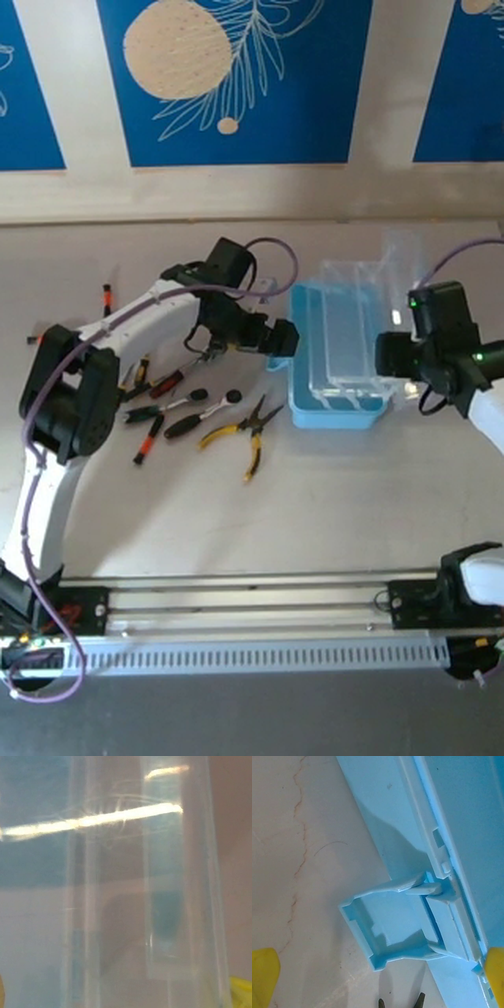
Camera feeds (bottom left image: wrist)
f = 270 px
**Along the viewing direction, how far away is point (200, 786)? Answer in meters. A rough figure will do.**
About 0.30 m.

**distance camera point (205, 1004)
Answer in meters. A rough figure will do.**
That's 0.25 m.

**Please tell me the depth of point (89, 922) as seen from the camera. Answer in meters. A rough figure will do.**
Depth: 0.26 m.

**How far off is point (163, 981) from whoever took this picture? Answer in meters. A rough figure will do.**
Depth: 0.25 m.

